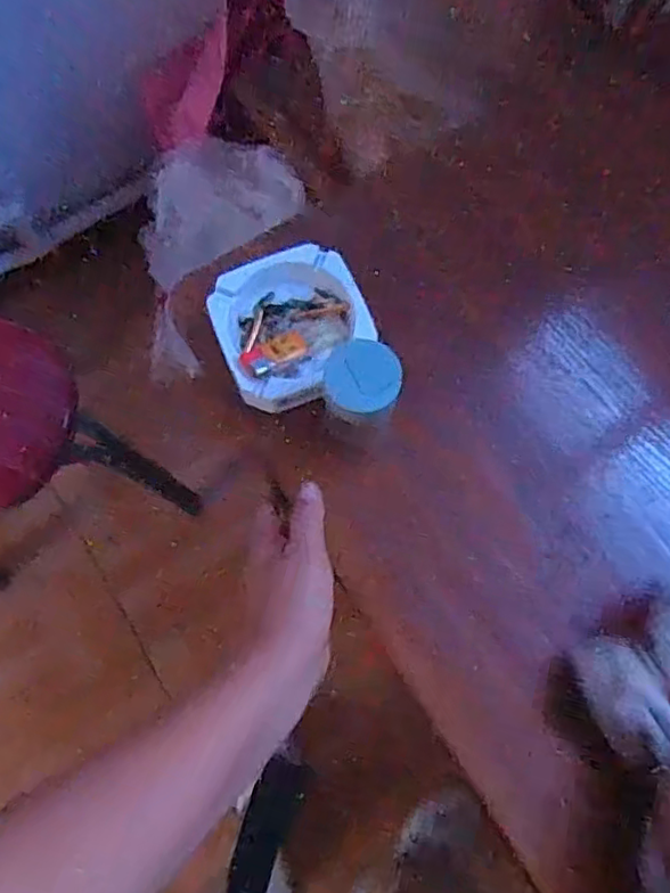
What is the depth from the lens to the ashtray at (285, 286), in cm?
51.0
